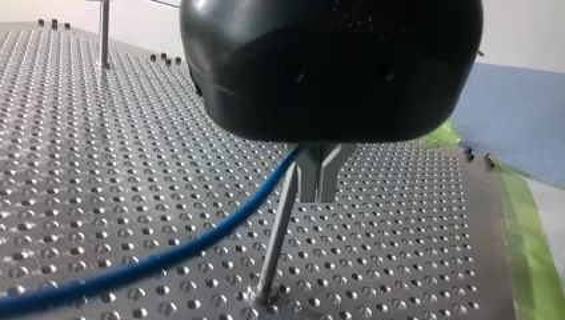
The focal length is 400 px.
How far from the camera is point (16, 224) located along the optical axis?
25.1 centimetres

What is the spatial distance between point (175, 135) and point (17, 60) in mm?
277

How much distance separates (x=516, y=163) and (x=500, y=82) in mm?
353

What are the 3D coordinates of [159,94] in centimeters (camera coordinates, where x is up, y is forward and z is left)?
(10.3, 53.2, 16.8)

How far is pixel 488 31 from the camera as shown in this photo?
1092 millimetres

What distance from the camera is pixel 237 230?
0.969 feet

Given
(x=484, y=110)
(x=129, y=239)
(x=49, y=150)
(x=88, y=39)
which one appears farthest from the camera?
(x=484, y=110)

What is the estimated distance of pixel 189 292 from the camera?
231 millimetres

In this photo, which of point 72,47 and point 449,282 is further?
point 72,47

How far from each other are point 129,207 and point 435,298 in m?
0.223

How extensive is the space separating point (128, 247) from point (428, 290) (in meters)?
0.203

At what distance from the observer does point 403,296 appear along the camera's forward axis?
0.270 metres

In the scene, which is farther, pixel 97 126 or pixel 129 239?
pixel 97 126

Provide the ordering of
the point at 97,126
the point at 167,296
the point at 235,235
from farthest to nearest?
the point at 97,126
the point at 235,235
the point at 167,296

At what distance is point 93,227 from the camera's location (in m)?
0.264

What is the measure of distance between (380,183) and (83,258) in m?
0.293

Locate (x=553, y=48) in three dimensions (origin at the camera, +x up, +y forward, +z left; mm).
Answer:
(330, 1078, -710)

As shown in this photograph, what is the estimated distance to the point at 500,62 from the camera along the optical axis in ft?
3.630

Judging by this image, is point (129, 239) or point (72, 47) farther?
point (72, 47)

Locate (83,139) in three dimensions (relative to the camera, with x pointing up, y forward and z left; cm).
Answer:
(3.0, 37.2, 18.6)

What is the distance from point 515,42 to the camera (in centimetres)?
108.9

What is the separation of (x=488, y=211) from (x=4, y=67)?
589 mm

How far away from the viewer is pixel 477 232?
1.237 feet
